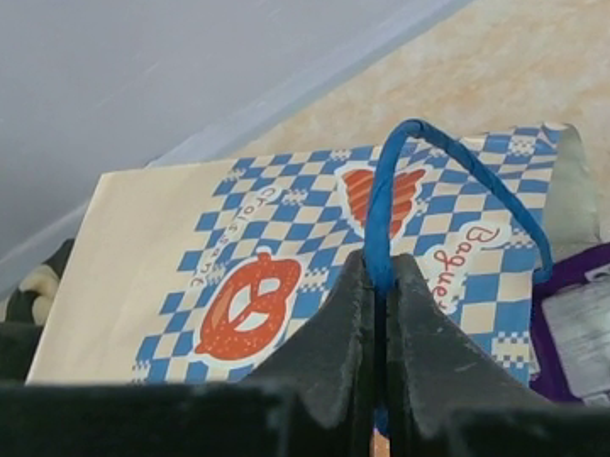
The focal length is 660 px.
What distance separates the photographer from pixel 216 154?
615 mm

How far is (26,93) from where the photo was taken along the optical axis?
538 mm

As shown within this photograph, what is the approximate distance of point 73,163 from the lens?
0.60m

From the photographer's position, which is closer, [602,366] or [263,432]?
[263,432]

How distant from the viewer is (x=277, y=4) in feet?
1.79

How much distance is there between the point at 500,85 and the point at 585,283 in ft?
0.66

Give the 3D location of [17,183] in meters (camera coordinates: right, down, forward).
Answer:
(-0.246, -0.040, 0.600)

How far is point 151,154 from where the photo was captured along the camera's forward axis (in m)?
0.62

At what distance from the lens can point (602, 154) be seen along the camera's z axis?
441mm

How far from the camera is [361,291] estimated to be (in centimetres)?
11.9

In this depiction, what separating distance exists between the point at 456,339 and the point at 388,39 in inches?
20.68

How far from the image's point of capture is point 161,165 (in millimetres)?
624

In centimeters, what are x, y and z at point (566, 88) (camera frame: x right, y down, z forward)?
(19.8, -10.6, 47.8)

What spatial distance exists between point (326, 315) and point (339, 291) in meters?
0.01

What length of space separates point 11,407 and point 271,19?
55.0cm

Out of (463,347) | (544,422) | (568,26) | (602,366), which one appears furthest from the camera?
(568,26)

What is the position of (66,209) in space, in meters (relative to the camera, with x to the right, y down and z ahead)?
(-0.218, -0.019, 0.638)

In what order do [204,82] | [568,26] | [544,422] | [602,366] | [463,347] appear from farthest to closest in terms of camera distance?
1. [204,82]
2. [568,26]
3. [602,366]
4. [463,347]
5. [544,422]

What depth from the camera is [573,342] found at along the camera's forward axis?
35.9 cm

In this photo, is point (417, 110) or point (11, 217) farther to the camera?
point (11, 217)

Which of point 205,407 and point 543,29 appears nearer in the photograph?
point 205,407

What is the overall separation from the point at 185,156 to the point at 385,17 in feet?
0.73

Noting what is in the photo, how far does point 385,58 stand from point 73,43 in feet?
0.83
